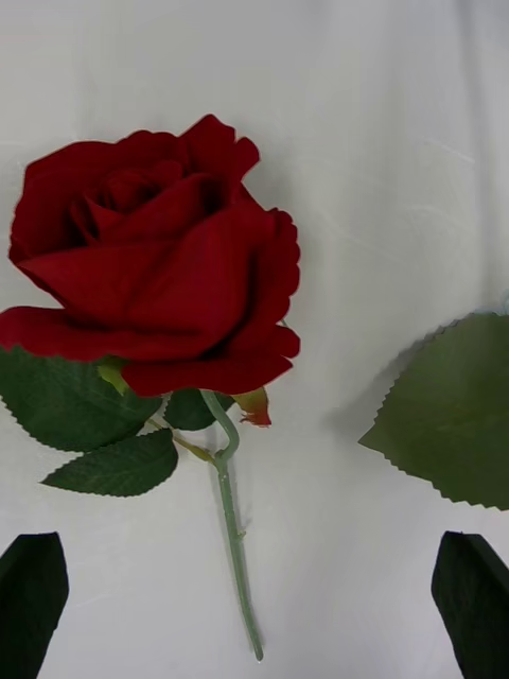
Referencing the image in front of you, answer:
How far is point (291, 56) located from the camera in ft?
0.456

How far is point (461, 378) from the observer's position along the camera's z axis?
0.194 meters

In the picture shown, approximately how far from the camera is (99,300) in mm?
103

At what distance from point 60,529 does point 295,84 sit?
23.6 cm

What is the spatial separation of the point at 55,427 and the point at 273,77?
0.478 feet

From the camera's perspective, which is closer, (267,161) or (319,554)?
(267,161)

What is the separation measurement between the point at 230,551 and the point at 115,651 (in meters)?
0.120

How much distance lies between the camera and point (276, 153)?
152 millimetres

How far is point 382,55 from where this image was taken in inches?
5.64

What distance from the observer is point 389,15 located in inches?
5.44

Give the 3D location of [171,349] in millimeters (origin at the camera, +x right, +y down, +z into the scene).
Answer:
(-21, 3, 110)

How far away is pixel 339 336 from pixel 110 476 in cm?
11.6

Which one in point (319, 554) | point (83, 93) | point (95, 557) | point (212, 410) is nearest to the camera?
point (83, 93)

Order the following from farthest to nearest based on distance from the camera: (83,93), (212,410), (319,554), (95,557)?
(319,554) → (95,557) → (212,410) → (83,93)

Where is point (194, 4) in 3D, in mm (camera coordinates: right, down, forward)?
(-18, -105, 129)

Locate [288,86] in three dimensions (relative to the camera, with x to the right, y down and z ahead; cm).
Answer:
(1.3, -8.8, 14.3)

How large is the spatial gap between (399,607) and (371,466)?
0.155m

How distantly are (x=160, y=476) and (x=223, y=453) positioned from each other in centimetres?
3.5

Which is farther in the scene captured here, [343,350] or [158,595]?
[158,595]

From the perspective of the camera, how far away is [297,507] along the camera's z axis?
0.241 m

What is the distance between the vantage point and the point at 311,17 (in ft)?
0.443

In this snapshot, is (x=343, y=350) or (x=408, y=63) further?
(x=343, y=350)

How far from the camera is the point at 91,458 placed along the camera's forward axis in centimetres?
16.4
